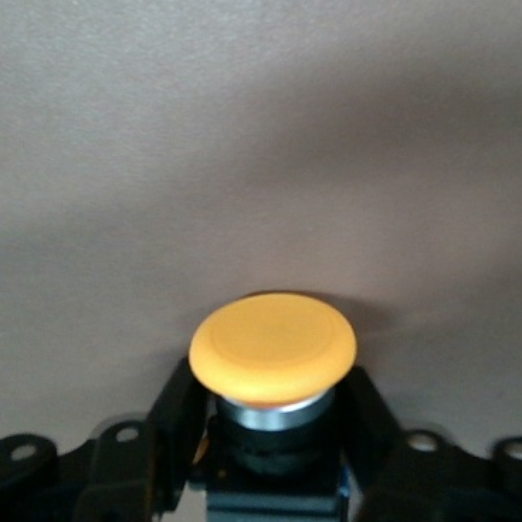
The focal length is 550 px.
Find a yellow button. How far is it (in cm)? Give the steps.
Location: (270, 349)
Opposite edges: (190, 363), (354, 336)
Span in the image = sqrt((354 - 190)**2 + (363 - 336)**2) = 166 px
True span ~ 3.7 cm
Distance = focal length * true span / span in the image = 550 * 3.7 / 166 = 12.3 cm
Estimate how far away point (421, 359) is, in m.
0.149
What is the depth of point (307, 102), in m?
0.134
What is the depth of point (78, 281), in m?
0.153
